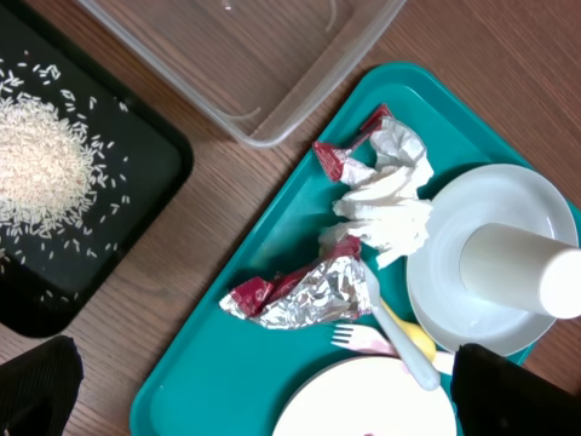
If the gripper moves 25 inches in the direction it points, is it still short of the plate at (504, 194), or not?
nope
If the gripper were to line up with the yellow spoon, would it shift left or right?
To grasp the yellow spoon, the jaws have to slide right.
How far is the yellow spoon beyond where the jaws currently end, along the gripper axis (inches)?
The approach depth from the fingertips to the yellow spoon is about 8.1 inches.
Relative to my fingertips, how far to the side is the plate at (504, 194) (inches)?
The left/right gap between the gripper fingers and the plate at (504, 194) measures 9.0 inches to the right.
